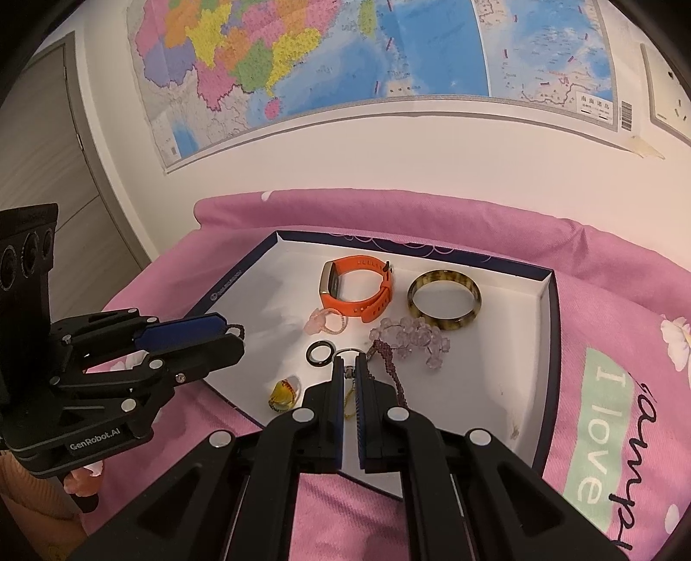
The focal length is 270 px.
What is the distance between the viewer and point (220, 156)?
40.9cm

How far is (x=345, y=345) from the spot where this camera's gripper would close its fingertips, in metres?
0.07

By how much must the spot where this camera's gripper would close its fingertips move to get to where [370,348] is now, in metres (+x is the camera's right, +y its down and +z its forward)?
(0.016, -0.001, 0.058)

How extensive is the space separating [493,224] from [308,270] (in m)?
0.20

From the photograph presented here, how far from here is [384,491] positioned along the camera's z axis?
11.0cm

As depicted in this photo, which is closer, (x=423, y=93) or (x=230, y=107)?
(x=423, y=93)

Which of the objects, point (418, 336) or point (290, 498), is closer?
point (290, 498)

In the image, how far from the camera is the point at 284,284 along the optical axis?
26.9cm

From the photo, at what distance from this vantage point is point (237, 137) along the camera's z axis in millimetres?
357

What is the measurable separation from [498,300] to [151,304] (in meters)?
0.43

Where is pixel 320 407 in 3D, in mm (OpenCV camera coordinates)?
(-9, 37, 86)

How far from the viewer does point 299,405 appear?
0.17 metres

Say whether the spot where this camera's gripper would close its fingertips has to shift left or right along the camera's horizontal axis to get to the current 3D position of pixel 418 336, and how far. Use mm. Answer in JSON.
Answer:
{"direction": "right", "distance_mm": 49}

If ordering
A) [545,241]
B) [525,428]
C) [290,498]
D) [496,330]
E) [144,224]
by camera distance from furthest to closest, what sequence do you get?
[144,224] → [545,241] → [496,330] → [525,428] → [290,498]

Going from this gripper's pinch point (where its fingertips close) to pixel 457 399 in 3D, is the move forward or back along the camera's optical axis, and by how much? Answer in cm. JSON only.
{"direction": "forward", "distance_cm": 2.0}

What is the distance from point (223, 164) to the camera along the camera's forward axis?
1.382ft

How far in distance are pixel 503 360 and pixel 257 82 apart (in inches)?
17.00

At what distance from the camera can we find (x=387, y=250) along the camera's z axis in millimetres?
242

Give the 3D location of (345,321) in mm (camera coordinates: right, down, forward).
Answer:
(-1, 18, 214)

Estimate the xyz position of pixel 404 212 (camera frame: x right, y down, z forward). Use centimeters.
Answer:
(6.5, -9.8, 28.3)

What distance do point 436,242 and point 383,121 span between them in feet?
0.49

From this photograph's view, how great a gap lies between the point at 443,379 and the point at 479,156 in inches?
8.45

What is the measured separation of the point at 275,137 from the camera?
325mm

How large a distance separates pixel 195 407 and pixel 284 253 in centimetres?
19.9

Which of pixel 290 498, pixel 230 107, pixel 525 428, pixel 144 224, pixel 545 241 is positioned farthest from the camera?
pixel 144 224

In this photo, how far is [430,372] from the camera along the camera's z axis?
0.17 metres

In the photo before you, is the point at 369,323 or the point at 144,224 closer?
the point at 369,323
